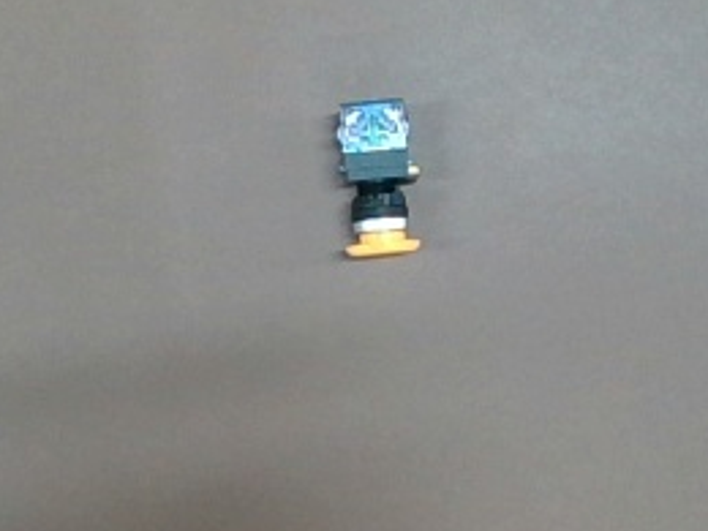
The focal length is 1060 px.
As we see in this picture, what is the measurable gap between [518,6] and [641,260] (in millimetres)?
148

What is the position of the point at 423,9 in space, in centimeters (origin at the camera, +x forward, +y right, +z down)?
(56.1, 3.6, -13.3)

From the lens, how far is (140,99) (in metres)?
0.567

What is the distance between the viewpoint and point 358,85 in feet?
1.851

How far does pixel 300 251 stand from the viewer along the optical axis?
571 millimetres

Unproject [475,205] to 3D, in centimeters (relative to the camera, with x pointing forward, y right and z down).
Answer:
(56.7, 6.4, -3.1)

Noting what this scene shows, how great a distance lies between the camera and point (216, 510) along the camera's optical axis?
581 mm

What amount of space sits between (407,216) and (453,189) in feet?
0.127

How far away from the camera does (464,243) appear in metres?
0.568

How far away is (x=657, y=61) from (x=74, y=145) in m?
0.311

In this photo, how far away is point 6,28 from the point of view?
56.6 cm

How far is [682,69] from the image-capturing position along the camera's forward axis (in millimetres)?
560

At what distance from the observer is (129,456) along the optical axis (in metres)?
0.580

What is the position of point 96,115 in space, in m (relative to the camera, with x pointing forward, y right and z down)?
(0.568, -0.138, -0.079)

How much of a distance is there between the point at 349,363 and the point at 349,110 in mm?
136

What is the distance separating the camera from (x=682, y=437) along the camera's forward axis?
57.3cm

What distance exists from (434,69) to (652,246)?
149 mm

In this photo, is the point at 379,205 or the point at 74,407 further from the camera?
the point at 74,407

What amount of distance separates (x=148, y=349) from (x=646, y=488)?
0.284 meters
